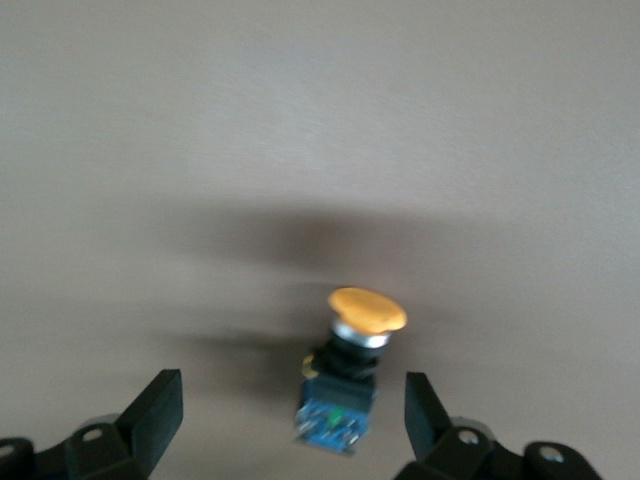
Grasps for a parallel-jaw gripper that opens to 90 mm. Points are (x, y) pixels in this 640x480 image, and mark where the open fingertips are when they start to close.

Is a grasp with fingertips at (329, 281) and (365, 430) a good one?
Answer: Yes

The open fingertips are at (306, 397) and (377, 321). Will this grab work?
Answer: No

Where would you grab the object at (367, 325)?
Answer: [[290, 344], [392, 375]]

